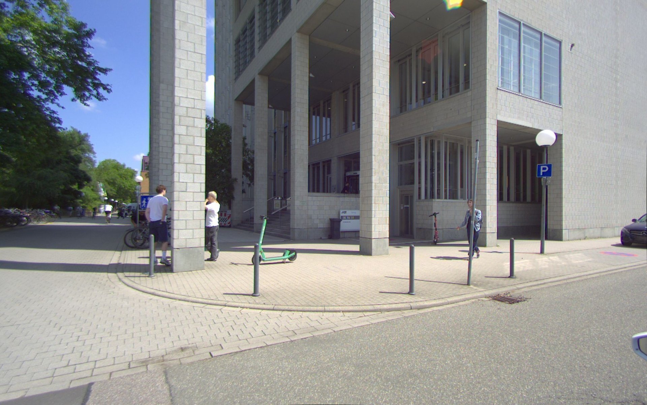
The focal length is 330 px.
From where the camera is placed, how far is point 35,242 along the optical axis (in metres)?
12.2

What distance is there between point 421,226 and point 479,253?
210 inches

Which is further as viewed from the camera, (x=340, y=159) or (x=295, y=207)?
(x=340, y=159)

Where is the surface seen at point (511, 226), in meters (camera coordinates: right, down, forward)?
(9.99, 1.11, 17.91)

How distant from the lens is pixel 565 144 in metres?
15.7

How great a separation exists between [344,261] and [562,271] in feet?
17.3

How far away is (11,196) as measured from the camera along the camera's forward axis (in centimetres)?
4244

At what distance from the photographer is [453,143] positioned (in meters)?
19.3

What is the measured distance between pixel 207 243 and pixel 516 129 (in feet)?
45.2

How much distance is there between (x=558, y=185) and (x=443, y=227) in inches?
222

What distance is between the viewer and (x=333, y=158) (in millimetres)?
22020

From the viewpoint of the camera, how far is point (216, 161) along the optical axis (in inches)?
1108

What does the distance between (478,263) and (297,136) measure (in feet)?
30.1

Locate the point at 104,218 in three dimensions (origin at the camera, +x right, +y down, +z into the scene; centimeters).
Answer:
(-1961, 119, 2940)

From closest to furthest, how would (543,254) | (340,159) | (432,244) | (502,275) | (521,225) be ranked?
(502,275)
(543,254)
(432,244)
(521,225)
(340,159)

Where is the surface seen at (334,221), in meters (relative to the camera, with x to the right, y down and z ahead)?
(0.39, 0.72, 15.20)

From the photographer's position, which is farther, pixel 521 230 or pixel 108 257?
pixel 521 230

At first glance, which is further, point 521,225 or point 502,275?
point 521,225

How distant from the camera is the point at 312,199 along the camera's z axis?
1519cm

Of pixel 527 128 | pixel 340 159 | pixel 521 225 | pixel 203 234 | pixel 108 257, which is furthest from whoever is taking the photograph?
pixel 340 159

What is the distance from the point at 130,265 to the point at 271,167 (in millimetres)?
26949

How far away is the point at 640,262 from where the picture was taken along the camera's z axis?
937 centimetres

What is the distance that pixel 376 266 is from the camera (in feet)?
26.8
